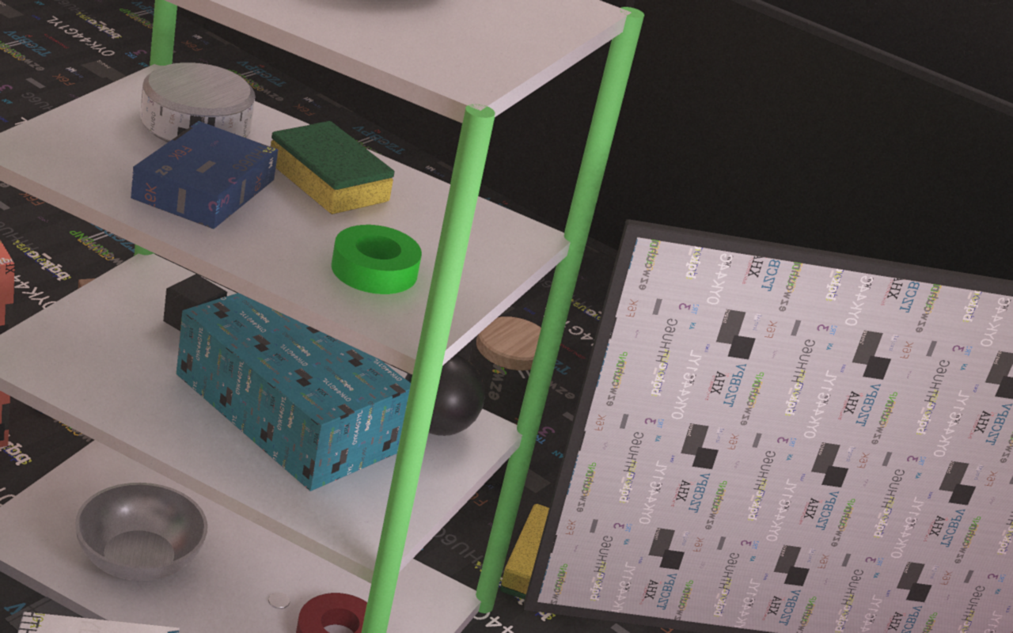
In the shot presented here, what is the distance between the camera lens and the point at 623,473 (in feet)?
4.095

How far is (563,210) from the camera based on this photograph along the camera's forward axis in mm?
2021

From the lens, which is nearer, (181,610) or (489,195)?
(181,610)

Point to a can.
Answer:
(195,100)

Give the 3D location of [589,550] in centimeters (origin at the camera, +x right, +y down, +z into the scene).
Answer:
(6.6, 18.6, 128.9)

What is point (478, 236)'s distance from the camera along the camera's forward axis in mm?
1202

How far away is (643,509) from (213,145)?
1.413 feet

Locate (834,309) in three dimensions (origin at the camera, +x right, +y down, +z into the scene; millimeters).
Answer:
(237, -5, 1171)

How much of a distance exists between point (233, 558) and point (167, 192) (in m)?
0.397

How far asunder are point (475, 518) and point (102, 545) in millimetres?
348

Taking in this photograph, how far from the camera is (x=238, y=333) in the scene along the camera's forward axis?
125.1cm

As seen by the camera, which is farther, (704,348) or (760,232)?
(760,232)

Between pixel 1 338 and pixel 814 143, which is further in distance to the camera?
pixel 814 143

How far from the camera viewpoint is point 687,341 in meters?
1.183

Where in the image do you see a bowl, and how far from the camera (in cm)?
(141, 530), 140.2 cm

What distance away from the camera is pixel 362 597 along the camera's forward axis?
4.563ft

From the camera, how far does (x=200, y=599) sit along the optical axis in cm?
135.2

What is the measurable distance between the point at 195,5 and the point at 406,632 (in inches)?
23.20

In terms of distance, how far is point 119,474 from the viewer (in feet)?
4.803
